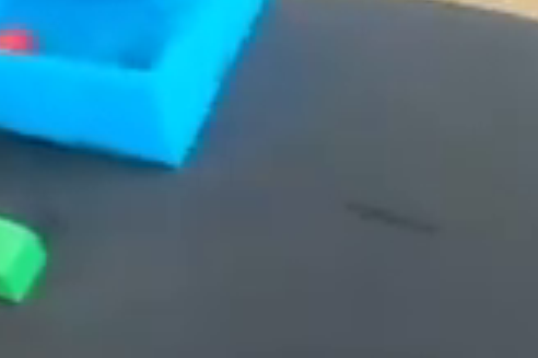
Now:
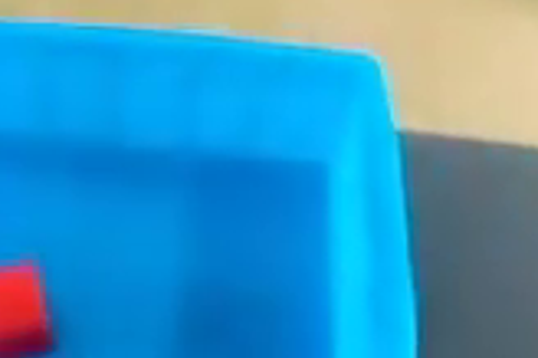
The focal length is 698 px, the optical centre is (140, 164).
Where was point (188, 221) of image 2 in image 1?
[151, 32]
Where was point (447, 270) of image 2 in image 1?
[328, 71]
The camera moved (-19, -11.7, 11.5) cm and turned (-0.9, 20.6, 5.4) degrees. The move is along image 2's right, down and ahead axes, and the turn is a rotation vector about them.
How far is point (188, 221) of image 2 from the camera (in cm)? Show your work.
Match in image 1: (151, 32)
Lens distortion: small
Corrected for the turn = (151, 32) rotated by (0.9, -20.6, -5.4) degrees = (-124, 23)
Disparity in x = -124 − 188 = -312 px
Pixels from centre = -124 − 140 = -264 px
Depth = (focal length × move right − pixels from centre × move ahead) ÷ disparity = (698 × (-19) − (-264) × 11.5) ÷ (-312) = (-13262 − (-3036)) ÷ (-312) = -10226 ÷ (-312) = 32.8 cm
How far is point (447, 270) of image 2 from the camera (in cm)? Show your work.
Match in image 1: (328, 71)
Lens distortion: too large to triangulate
Estimated depth ≈ 30.7 cm
